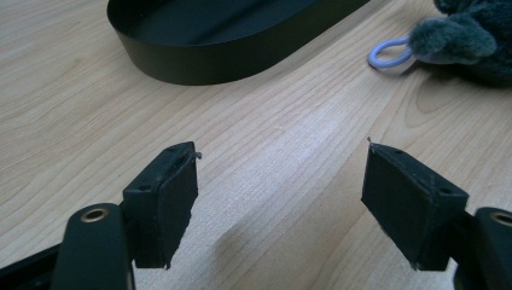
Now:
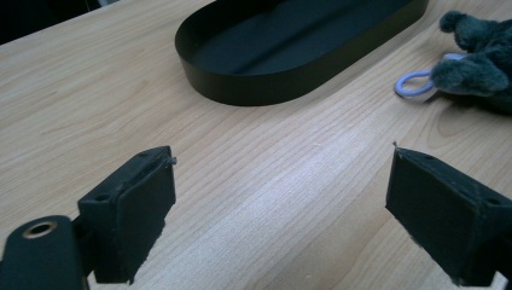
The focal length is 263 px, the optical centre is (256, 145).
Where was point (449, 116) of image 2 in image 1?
[429, 90]
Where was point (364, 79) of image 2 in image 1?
[333, 50]
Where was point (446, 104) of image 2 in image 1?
[425, 76]
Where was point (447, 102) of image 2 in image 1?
[426, 73]
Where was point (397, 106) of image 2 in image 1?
[371, 80]
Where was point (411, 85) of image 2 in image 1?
[386, 55]
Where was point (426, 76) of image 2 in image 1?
[403, 44]
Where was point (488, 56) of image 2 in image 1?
[473, 16]
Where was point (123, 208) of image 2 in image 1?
on the gripper
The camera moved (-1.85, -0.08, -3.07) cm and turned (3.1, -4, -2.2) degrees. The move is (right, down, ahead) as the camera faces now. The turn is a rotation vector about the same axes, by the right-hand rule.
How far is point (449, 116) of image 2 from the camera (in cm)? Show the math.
In image 1: (429, 90)
Lens distortion: small
Without the rotation = (429, 90) rotated by (-3.1, 4, 2.2) degrees = (457, 110)
Shift in x = 457 − 449 = 8 px, too small to triangulate
Depth ≈ 18.5 cm
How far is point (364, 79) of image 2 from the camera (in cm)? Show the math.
In image 1: (333, 50)
Lens distortion: small
Without the rotation = (333, 50) rotated by (-3.1, 4, 2.2) degrees = (355, 67)
Shift in y = 67 − 79 = -12 px
Pixels from centre = 67 − 145 = -78 px
Depth = (focal length × move down − pixels from centre × move ahead) ÷ shift = (263 × (-0.08) − (-78) × (-3.07)) ÷ (-12) = (-21.04 − 239.46) ÷ (-12) = -260.5 ÷ (-12) = 21.7 cm
